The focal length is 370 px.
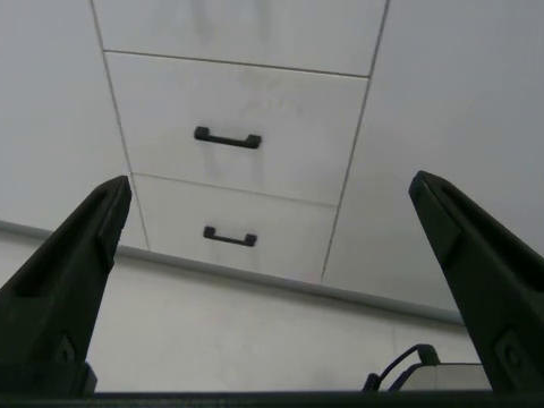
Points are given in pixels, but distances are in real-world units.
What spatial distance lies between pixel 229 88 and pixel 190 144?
119mm

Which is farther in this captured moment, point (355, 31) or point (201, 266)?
point (201, 266)

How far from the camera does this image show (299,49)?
47.0cm

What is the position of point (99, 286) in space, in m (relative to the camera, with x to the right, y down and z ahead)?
(-0.048, 0.023, 0.099)

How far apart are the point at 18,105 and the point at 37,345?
2.293ft

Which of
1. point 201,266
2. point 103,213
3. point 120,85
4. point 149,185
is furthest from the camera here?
point 201,266

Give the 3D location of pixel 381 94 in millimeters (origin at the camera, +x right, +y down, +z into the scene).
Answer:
(139, -140, 488)

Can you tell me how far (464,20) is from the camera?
0.422 m

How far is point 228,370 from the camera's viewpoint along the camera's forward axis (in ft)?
2.331

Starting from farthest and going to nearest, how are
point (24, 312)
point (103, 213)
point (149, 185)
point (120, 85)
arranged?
point (149, 185)
point (120, 85)
point (103, 213)
point (24, 312)

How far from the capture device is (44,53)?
53.9 cm

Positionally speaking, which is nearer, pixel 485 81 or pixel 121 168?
pixel 485 81

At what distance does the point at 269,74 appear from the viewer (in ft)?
1.631

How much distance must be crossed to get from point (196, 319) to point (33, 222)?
433 millimetres

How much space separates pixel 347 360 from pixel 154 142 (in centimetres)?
55.0

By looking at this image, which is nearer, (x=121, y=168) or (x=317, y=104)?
(x=317, y=104)

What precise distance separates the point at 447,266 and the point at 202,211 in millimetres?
594

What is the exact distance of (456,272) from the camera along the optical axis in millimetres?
109

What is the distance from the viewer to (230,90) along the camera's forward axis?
0.521 m

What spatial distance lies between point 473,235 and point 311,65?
422 millimetres

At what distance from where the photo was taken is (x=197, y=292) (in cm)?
82.3

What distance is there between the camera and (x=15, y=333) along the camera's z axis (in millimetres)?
66

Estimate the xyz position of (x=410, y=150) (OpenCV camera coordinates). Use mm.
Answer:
(191, -74, 530)
